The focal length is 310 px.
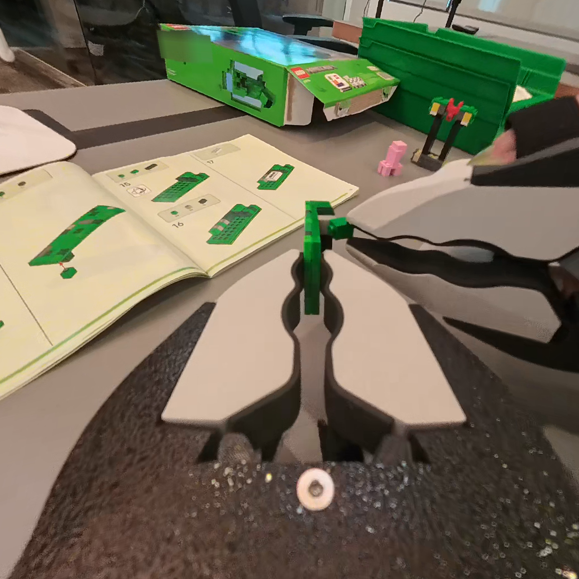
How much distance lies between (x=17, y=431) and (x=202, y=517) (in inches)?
6.06

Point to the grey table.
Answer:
[43,464]

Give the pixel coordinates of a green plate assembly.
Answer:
(313, 253)

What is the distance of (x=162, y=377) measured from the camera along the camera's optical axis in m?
0.08

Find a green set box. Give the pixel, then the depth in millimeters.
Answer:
[259, 78], 416 millimeters

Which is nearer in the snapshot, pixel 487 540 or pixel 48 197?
pixel 487 540

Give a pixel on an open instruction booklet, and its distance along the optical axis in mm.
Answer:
(111,237), 224 mm

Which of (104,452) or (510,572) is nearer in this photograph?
(510,572)

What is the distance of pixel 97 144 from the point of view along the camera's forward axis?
350 mm

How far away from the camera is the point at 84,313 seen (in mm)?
189

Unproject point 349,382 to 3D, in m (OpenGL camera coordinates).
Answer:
(0.014, -0.021, -0.072)

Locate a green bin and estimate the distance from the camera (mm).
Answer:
[458,73], 419 mm

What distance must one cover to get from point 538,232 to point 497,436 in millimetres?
76

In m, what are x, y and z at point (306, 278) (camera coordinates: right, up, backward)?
(0.008, 0.005, -0.125)

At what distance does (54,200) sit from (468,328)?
291 mm

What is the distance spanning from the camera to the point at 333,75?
1.363 feet

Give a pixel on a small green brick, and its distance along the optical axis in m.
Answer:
[339,228], 0.145 m

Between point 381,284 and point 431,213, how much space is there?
37mm

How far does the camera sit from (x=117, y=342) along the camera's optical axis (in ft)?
0.62

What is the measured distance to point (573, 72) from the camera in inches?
25.86

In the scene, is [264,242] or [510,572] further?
[264,242]

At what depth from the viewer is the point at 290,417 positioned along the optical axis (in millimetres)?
77

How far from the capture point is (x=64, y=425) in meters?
0.16
